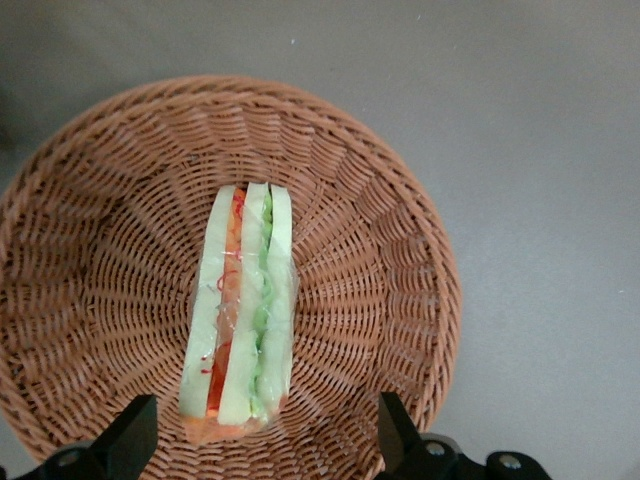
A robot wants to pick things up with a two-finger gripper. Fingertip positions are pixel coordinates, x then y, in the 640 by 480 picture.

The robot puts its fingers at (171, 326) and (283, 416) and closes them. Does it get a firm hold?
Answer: Yes

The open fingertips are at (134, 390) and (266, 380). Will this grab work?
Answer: No

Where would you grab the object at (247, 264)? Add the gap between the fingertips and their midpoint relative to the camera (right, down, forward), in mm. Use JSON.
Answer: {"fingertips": [[172, 355], [306, 333]], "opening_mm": 69, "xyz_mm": [-43, 51, 199]}

